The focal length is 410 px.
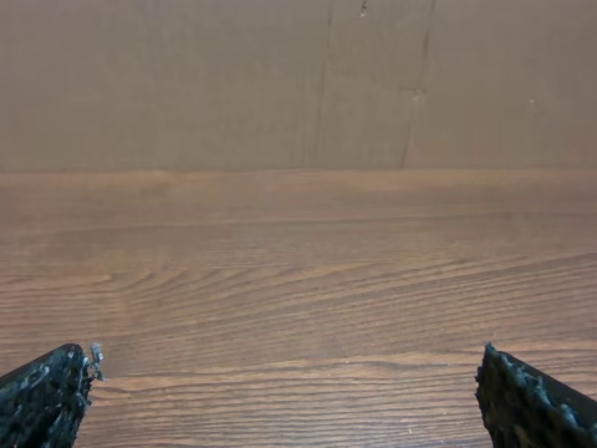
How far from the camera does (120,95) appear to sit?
0.543m

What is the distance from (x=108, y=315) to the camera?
33.6 cm

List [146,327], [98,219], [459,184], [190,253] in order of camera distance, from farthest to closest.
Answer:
[459,184] → [98,219] → [190,253] → [146,327]

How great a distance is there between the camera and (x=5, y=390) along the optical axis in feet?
0.223

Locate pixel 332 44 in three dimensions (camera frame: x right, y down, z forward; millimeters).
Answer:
(47, -248, 558)

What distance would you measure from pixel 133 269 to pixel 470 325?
317mm

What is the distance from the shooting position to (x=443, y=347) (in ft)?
1.079

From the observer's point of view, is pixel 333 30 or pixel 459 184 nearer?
pixel 333 30

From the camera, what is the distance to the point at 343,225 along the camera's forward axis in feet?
1.606

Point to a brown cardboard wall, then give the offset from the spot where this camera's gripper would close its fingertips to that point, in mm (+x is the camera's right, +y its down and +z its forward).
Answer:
[261, 75], offset (-48, -241, 466)

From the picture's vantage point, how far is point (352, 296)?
0.377 m

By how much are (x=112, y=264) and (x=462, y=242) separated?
38.4cm

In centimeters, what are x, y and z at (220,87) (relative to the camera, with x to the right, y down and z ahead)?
(-10.9, -19.0, 56.0)

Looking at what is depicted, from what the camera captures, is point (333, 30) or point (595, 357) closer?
point (595, 357)

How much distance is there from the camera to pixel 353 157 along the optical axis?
25.30 inches

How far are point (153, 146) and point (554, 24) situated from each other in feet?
2.004

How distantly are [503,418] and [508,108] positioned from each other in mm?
667

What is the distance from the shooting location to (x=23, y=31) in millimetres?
490
